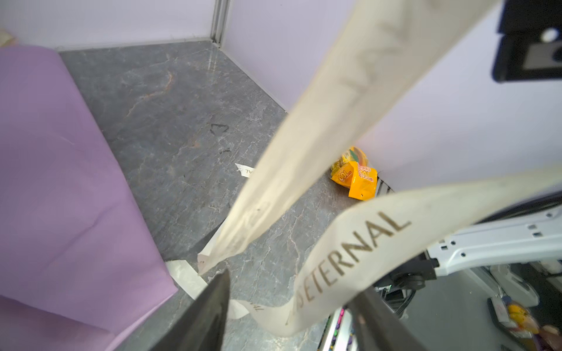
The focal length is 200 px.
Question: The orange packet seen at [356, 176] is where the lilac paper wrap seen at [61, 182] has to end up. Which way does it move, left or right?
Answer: right

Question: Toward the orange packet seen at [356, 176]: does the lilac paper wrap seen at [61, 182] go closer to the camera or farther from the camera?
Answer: farther

